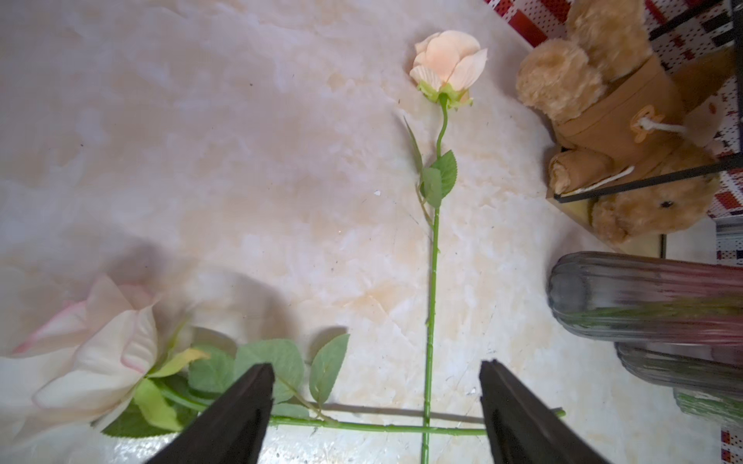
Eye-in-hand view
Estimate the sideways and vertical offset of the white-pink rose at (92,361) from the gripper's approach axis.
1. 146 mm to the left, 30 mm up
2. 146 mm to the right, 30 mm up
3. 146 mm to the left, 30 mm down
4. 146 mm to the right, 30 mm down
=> 3
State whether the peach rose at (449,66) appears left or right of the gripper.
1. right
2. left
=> 1
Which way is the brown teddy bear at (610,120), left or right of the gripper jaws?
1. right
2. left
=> 1
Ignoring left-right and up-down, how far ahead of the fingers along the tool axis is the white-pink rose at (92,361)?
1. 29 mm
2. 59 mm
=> 1
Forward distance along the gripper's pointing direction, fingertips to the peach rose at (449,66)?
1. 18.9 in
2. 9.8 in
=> 2
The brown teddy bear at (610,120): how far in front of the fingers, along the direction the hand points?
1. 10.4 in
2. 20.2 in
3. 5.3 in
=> 1
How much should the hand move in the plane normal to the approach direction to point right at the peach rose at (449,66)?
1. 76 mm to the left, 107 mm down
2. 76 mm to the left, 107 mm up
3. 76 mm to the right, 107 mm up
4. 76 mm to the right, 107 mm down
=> 3
